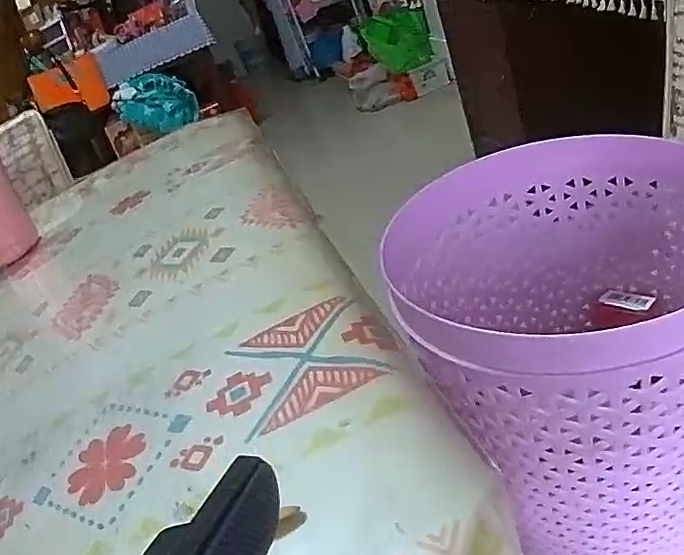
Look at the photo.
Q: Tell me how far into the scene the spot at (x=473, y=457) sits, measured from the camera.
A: Looks like 23.1 centimetres.
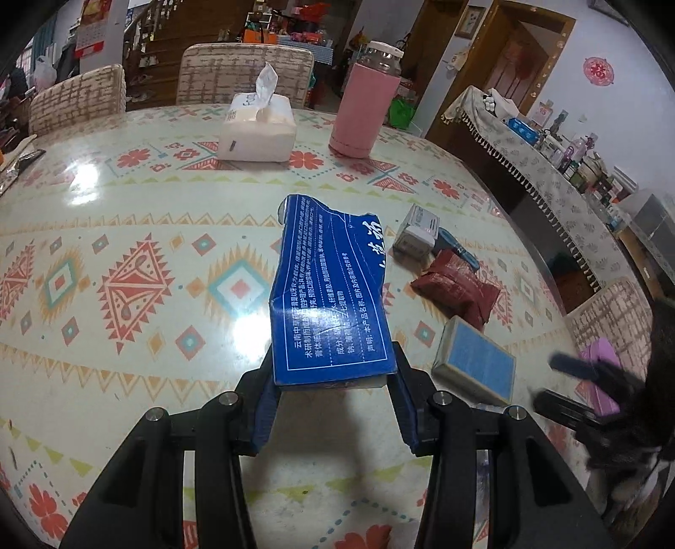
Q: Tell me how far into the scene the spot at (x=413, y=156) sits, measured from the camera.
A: Looks like 44.9 centimetres.
